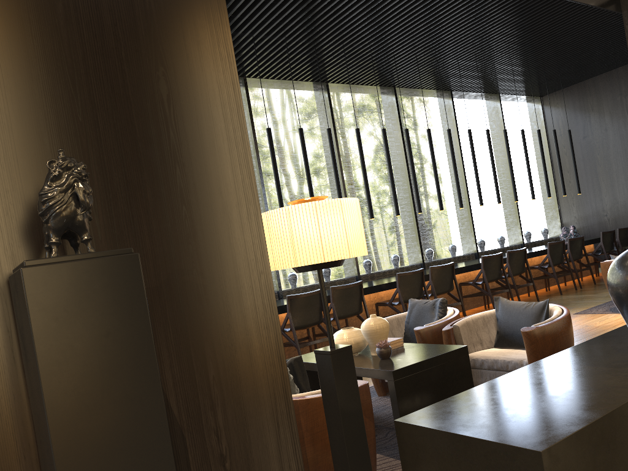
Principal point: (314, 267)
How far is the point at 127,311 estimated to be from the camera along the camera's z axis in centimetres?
119

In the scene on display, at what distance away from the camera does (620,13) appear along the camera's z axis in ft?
25.7

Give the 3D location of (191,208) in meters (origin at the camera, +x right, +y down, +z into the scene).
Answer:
(-0.36, -0.17, 1.61)

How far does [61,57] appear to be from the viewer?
1438 millimetres

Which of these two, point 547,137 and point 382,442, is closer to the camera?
point 382,442

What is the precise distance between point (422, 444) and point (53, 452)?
3.82 feet

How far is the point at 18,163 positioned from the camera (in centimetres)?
136

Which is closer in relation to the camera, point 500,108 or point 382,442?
point 382,442

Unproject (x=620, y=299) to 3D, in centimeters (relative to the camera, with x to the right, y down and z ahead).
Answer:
(119, 12, 210)

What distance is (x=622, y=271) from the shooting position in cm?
208

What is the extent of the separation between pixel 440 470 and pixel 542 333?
1590 mm

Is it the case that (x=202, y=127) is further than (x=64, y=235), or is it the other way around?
(x=202, y=127)

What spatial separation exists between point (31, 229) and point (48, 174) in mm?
262

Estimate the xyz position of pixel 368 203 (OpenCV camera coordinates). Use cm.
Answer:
(76, -89, 748)

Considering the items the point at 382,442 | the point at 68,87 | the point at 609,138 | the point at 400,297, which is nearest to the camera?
the point at 68,87

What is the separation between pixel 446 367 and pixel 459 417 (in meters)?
1.11

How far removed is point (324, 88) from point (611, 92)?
624 centimetres

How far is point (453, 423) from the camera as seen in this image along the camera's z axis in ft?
5.84

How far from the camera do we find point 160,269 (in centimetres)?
154

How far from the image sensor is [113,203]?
148 centimetres

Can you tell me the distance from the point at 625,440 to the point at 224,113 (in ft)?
5.26

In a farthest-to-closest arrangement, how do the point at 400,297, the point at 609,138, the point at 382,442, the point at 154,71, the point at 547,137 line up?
the point at 547,137, the point at 609,138, the point at 400,297, the point at 382,442, the point at 154,71

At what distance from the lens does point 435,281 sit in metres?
6.97
